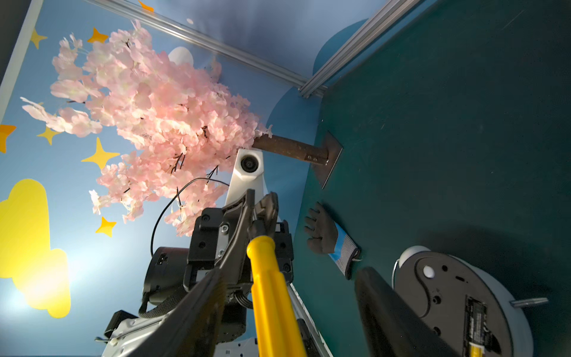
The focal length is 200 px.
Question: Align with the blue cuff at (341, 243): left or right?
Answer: right

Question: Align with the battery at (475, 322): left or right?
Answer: right

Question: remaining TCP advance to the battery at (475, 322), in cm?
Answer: around 5.0 cm

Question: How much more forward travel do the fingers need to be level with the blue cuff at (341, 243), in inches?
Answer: around 11.4 in

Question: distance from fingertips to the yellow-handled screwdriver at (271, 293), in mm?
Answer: around 8 mm

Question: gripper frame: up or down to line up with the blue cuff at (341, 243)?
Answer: down

